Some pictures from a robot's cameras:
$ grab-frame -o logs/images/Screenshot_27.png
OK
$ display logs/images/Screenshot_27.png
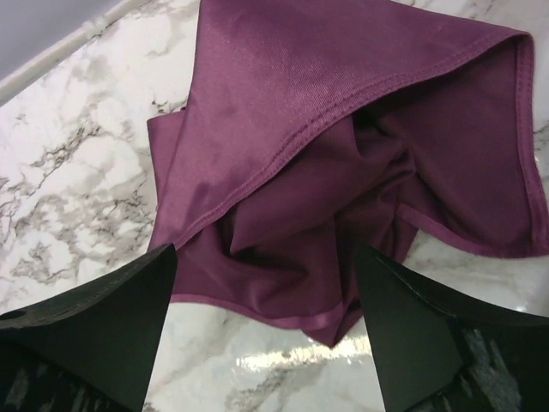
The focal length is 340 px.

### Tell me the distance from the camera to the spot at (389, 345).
10.6 centimetres

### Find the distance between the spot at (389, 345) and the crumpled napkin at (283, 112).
9.7 centimetres

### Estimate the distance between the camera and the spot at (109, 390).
9.1 centimetres

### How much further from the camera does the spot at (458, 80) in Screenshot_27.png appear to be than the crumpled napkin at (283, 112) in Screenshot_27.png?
3.9 centimetres

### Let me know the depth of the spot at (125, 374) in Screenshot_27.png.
10.1 centimetres

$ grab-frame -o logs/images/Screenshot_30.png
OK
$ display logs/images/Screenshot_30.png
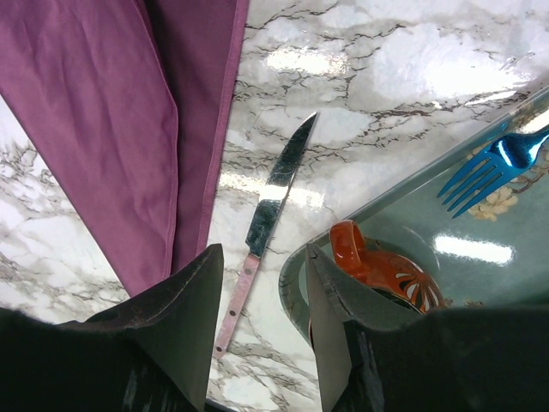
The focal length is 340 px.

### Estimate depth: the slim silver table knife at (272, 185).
24.9 centimetres

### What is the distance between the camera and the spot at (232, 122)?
24.5 centimetres

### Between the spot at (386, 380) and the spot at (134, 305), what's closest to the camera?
The spot at (386, 380)

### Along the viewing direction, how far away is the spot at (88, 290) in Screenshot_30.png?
35.8 centimetres

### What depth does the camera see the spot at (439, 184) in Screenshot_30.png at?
20.4 centimetres

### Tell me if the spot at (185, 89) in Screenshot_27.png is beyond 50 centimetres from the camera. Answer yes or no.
No

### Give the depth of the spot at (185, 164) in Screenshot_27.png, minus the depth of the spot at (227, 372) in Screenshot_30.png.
-12.2 centimetres

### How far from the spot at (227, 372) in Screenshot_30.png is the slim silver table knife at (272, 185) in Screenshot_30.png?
19.6 centimetres

